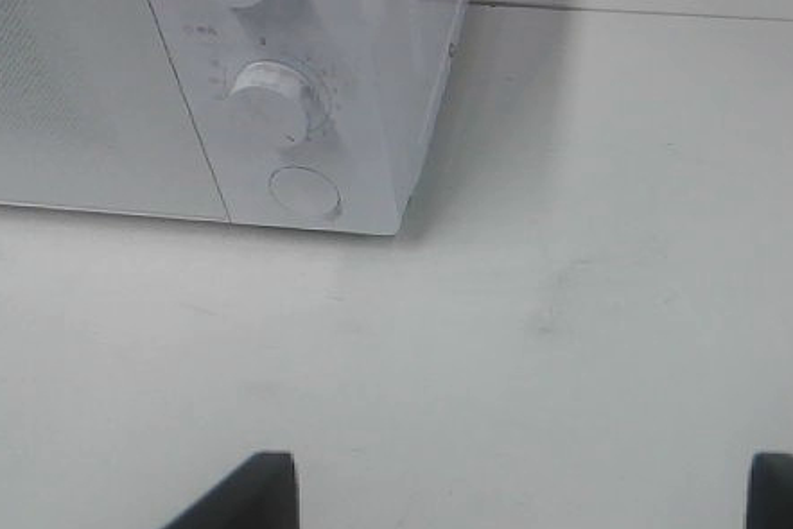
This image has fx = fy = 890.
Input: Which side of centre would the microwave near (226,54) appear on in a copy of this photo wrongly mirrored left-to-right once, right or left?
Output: right
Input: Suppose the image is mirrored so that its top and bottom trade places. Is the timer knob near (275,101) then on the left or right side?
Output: left
